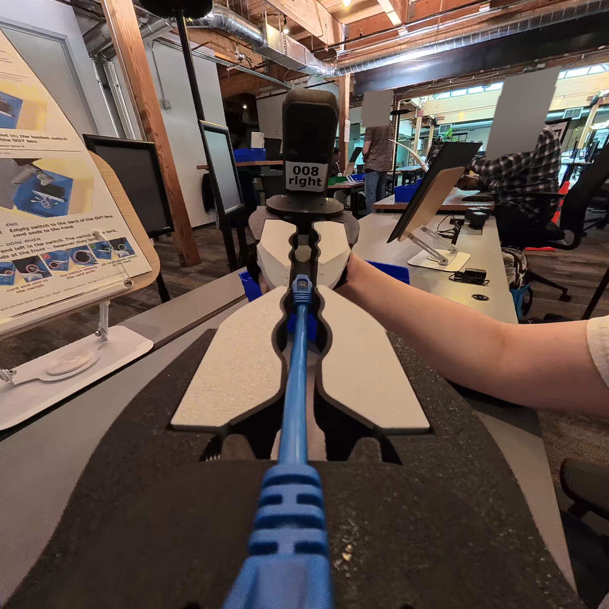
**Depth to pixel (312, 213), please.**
As far as I can tell, pixel (312, 213) is 22.1 cm from the camera.

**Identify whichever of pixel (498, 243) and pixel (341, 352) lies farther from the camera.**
For pixel (498, 243) versus pixel (341, 352), the deeper object is pixel (498, 243).

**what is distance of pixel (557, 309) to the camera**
Pixel (557, 309) is at a depth of 187.5 cm.

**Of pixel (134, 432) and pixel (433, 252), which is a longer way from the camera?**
Of pixel (134, 432) and pixel (433, 252), the one sitting further away is pixel (433, 252).

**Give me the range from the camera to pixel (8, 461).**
As far as I can tell, pixel (8, 461) is 30.2 cm from the camera.

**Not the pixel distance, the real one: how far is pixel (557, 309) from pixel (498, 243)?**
From pixel (557, 309) to pixel (498, 243) it is 133.9 cm.

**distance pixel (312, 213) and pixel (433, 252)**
In the real scene, pixel (312, 213) and pixel (433, 252) are separated by 79.4 cm, point to point.

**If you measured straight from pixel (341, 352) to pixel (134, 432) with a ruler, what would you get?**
Between pixel (341, 352) and pixel (134, 432), the distance is 6.0 cm.

